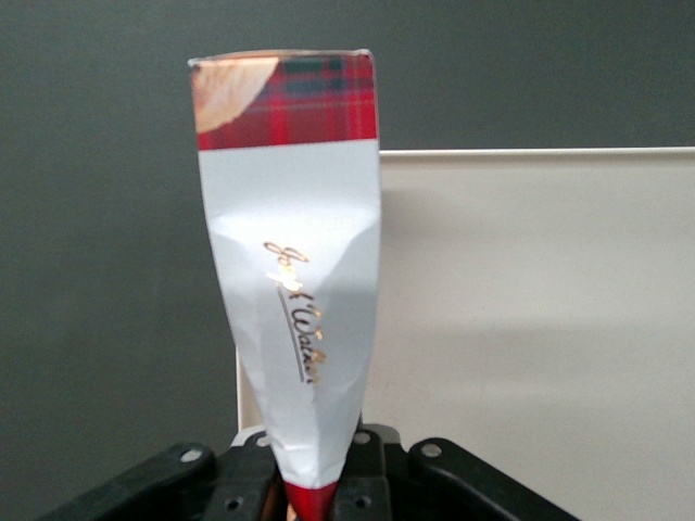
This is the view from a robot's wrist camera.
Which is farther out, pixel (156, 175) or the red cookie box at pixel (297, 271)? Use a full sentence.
Between pixel (156, 175) and the red cookie box at pixel (297, 271), the one lying at greater depth is pixel (156, 175).
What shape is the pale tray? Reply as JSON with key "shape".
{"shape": "rectangular"}
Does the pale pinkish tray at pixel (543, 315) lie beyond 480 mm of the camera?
no
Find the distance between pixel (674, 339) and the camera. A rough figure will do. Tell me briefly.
The range from the camera to pixel (674, 339) is 234 mm.
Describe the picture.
A black gripper holds a white and red tartan package with gold script lettering, in front of a pale tray on a dark grey surface.
